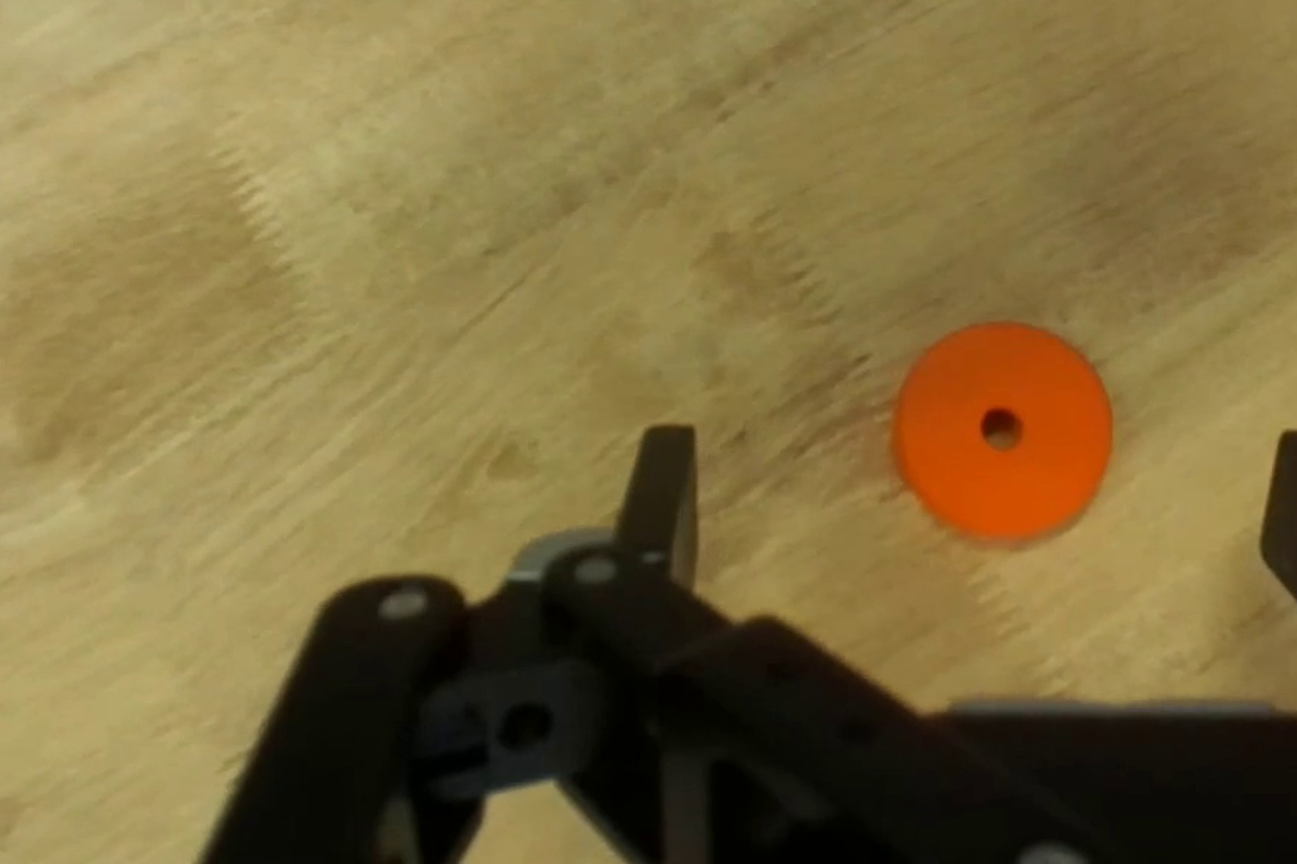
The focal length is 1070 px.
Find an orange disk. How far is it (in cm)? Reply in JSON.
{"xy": [1002, 481], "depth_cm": 18.5}
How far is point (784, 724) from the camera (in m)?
0.085
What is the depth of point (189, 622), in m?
0.192
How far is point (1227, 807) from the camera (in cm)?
8.5
